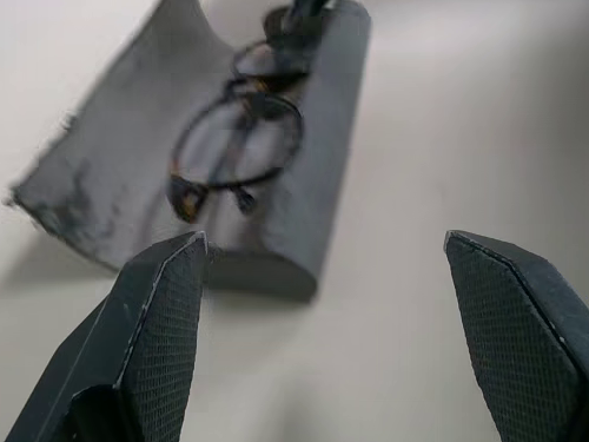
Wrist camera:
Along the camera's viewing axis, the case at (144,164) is 206 millimeters out.
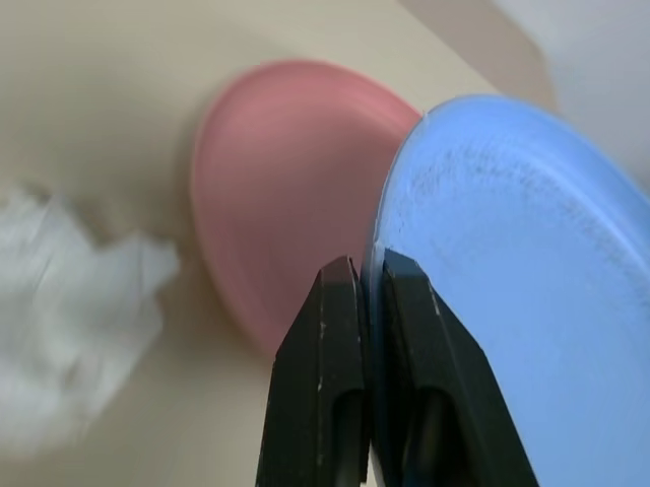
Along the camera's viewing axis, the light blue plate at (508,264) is 153 millimeters out.
